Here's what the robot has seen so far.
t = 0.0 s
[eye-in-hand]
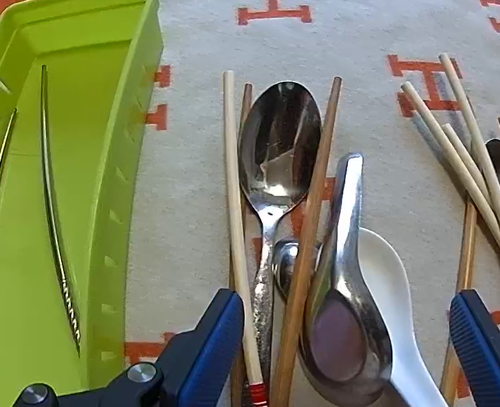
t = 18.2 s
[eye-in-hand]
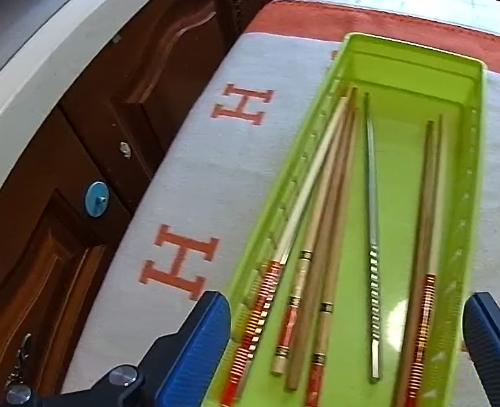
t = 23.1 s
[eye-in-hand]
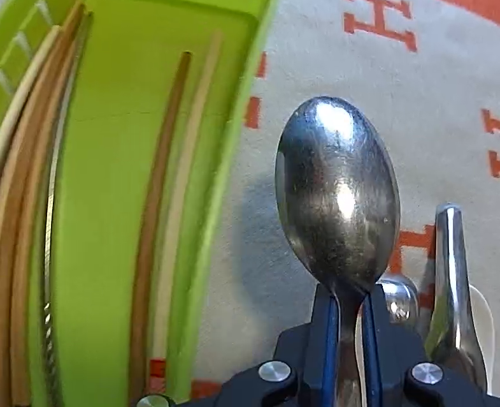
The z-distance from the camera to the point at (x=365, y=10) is 20.6 cm.
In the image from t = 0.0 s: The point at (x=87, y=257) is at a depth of 14.3 cm.
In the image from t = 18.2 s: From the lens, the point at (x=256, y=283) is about 21.9 cm away.
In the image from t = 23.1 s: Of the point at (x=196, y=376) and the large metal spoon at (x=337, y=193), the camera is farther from the point at (x=196, y=376).
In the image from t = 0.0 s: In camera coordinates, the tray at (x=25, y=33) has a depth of 21.9 cm.
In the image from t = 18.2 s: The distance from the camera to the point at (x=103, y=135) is 38.7 cm.
